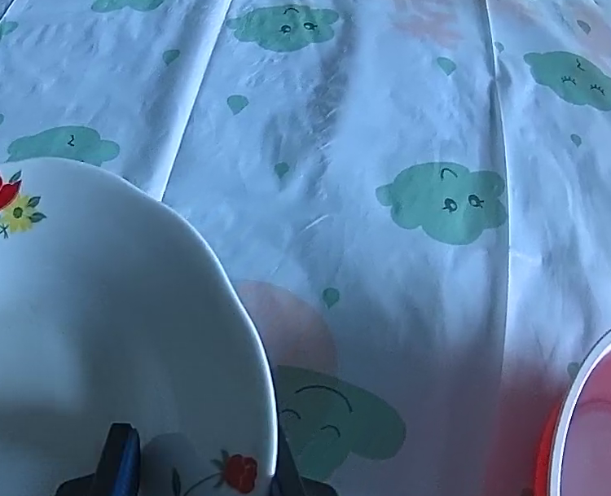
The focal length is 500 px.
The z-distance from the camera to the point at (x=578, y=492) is 7.2 inches.
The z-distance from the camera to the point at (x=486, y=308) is 8.5 inches.
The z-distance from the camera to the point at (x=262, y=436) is 3.9 inches.
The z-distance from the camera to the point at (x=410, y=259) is 8.8 inches.
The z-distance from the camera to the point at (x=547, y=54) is 11.2 inches.
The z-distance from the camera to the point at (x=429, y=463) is 7.4 inches.
